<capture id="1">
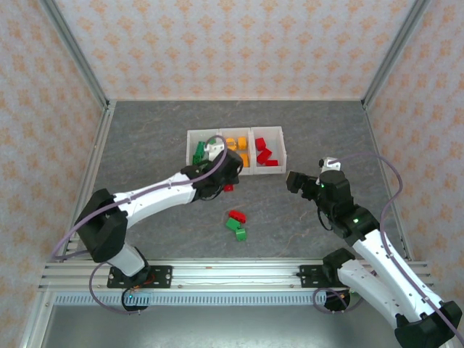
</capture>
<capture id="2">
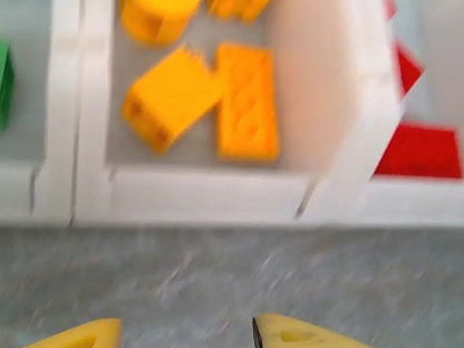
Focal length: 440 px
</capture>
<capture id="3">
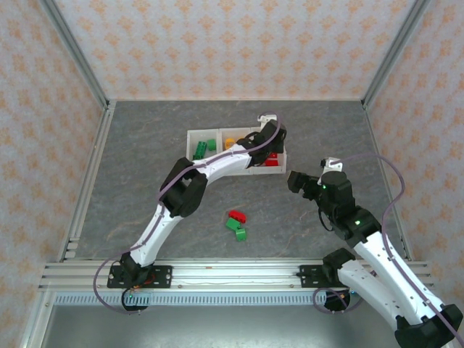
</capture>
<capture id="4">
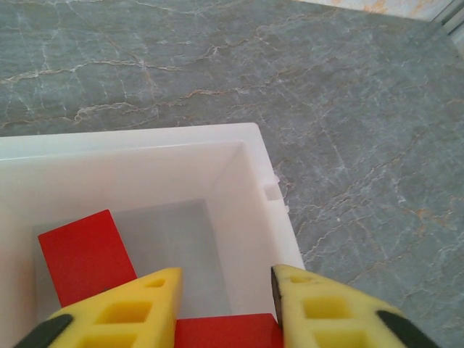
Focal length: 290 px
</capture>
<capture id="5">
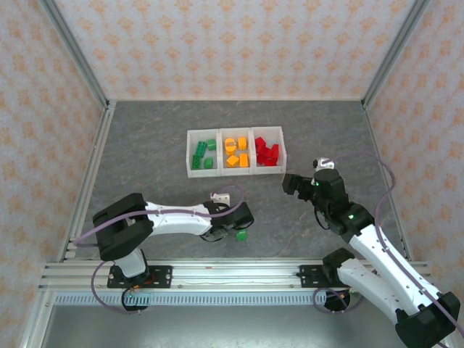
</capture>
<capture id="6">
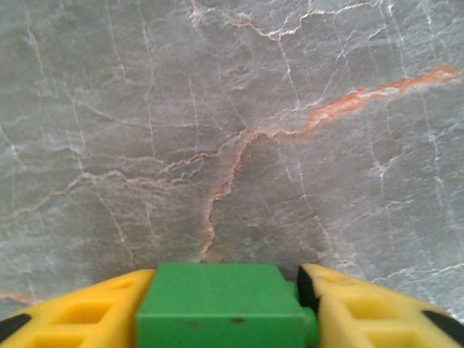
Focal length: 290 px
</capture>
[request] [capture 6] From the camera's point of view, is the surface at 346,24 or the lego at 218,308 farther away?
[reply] Between the surface at 346,24 and the lego at 218,308, the one that lies farther from the camera is the surface at 346,24.
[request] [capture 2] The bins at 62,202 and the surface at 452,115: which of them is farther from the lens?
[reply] Comparing the surface at 452,115 and the bins at 62,202, the more distant object is the surface at 452,115.
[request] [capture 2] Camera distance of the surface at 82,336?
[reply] In camera coordinates, the surface at 82,336 has a depth of 7.9 cm.
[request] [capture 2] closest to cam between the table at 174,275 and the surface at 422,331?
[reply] Comparing the table at 174,275 with the surface at 422,331, the nearer to the camera is the table at 174,275.
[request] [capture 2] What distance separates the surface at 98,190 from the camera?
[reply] Relative to the camera, the surface at 98,190 sits at a depth of 17.2 cm.
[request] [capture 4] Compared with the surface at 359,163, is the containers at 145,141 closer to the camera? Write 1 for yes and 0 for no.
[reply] 1
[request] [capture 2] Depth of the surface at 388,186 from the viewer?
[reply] The distance from the camera to the surface at 388,186 comes out to 22.0 cm.
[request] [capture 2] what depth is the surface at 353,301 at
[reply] The surface at 353,301 lies at roughly 25.2 cm from the camera.
